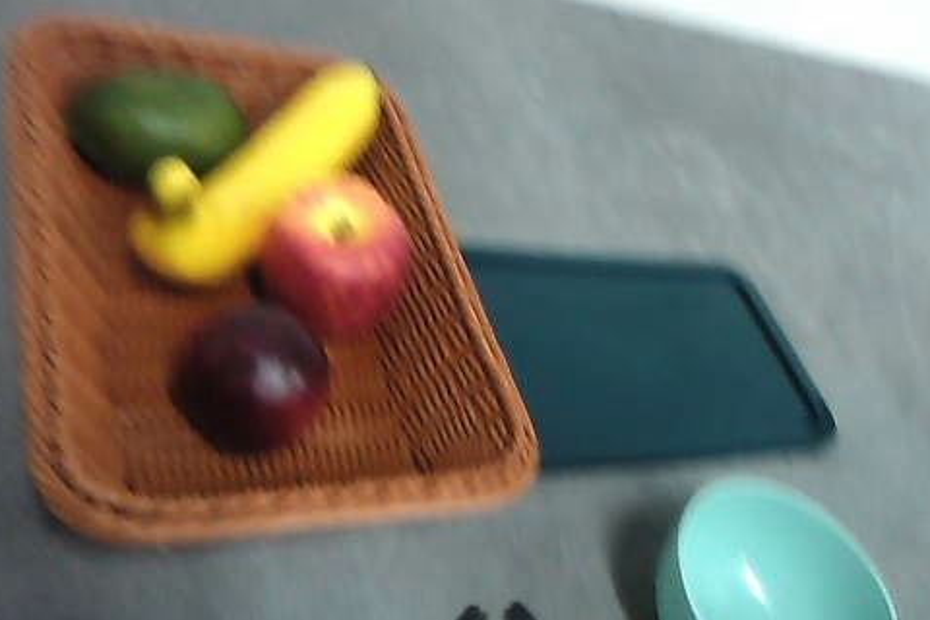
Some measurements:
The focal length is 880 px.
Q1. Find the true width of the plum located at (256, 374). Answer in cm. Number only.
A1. 6.2

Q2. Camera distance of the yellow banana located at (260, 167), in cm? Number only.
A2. 42.5

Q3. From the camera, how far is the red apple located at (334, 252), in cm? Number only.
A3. 39.0

